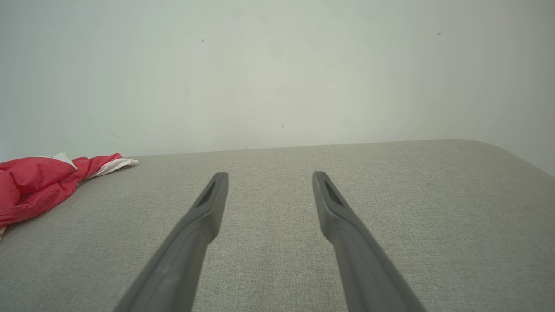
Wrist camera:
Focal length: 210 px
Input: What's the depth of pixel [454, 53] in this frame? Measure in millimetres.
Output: 484 millimetres from the camera.
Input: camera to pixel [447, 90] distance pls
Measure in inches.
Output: It's 20.5 inches away.
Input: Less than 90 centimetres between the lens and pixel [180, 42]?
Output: yep
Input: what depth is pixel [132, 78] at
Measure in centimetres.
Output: 60.0 centimetres, roughly.
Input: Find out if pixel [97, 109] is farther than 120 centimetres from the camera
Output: nope
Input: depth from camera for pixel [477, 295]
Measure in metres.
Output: About 0.164 metres from the camera.
